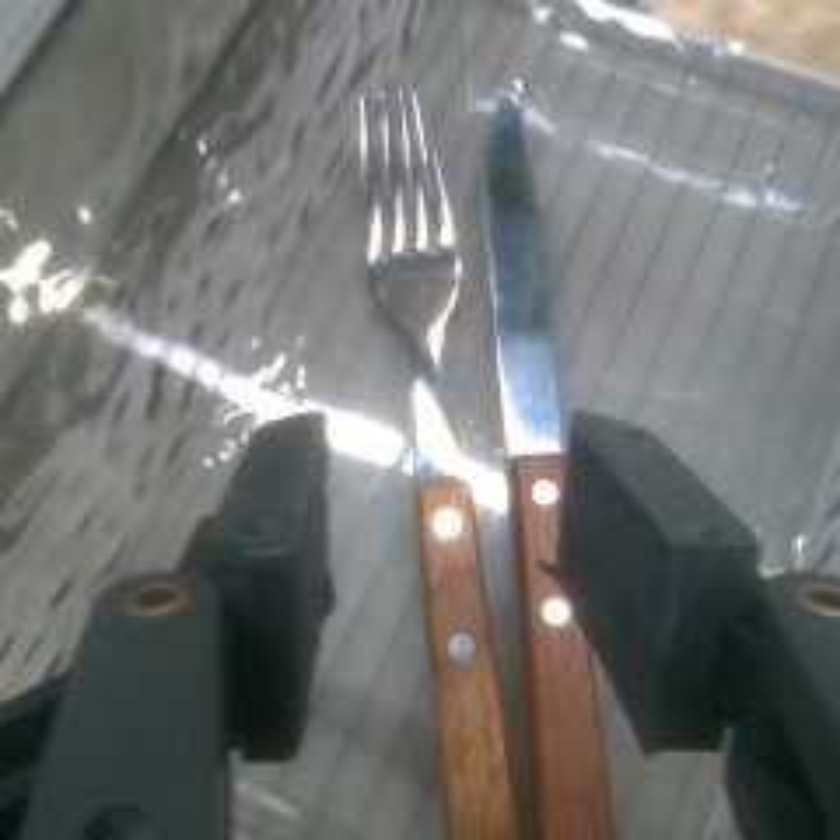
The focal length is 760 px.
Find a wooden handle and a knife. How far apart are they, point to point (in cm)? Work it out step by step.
Wooden handle: pixel (453, 586), depth ≈ 17.3 cm
Knife: pixel (572, 778), depth ≈ 16.0 cm
Gap across the image ≈ 4.5 cm
Depth gap = 17.3 - 16.0 = 1.3 cm
Total distance = √(gap across the image² + depth gap²) = √(4.5² + 1.3²) = 4.7 cm
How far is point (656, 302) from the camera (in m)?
0.201
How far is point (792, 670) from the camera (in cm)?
6.3
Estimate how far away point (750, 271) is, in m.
0.201
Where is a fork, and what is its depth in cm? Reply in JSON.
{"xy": [411, 225], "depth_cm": 21.2}
